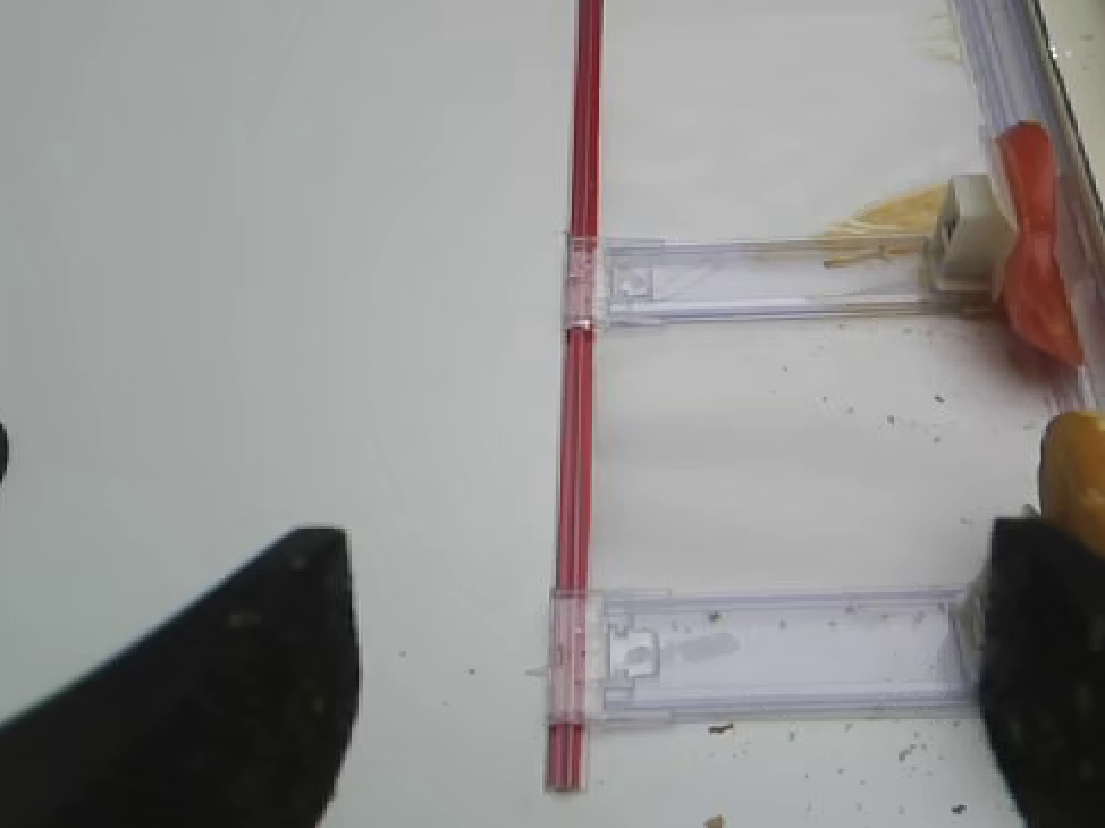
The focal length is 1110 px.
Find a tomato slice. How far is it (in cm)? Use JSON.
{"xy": [1035, 300], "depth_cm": 35.6}
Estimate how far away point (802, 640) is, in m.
0.334
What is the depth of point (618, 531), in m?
0.356
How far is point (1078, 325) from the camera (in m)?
0.389
